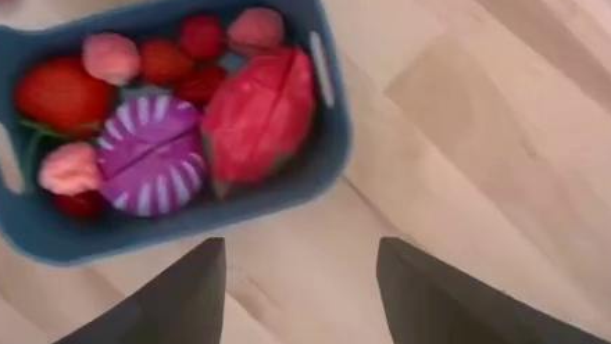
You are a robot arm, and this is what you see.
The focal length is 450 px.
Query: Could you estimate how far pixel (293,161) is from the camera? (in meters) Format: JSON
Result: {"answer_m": 0.216}
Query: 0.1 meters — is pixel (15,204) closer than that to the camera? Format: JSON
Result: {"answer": false}
